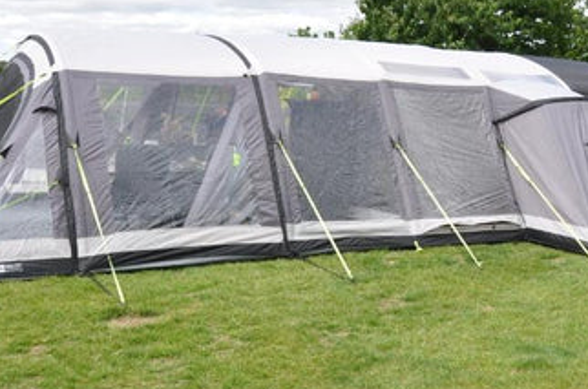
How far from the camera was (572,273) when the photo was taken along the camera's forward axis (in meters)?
6.80

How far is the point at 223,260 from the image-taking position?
23.2 ft

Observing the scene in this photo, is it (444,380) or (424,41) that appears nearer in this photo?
(444,380)

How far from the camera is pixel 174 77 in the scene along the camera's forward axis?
722 cm

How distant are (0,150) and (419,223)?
11.9 ft

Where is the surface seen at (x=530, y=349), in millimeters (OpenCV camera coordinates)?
(1391, 914, 4851)

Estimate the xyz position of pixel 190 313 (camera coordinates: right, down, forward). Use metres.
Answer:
(-0.68, 0.79, 5.66)

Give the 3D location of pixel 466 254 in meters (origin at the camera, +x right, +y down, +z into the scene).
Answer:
(1.57, 0.55, 7.53)

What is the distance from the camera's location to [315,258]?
7300 millimetres

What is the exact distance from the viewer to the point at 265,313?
5648 millimetres

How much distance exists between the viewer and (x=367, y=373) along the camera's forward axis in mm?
4533

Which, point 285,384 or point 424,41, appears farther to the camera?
point 424,41

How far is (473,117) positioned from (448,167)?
66cm

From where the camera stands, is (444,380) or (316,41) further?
(316,41)

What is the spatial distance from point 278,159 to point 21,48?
102 inches

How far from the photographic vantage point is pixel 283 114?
7.44 metres

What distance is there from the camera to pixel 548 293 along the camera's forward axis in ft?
20.2

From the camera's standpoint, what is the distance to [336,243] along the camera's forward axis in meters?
7.46

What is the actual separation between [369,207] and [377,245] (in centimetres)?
36

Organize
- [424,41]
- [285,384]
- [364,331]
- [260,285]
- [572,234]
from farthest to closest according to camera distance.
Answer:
1. [424,41]
2. [572,234]
3. [260,285]
4. [364,331]
5. [285,384]

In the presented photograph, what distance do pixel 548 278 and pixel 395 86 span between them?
245cm

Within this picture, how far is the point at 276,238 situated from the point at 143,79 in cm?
174

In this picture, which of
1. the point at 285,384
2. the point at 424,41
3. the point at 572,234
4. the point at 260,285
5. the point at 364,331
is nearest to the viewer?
the point at 285,384
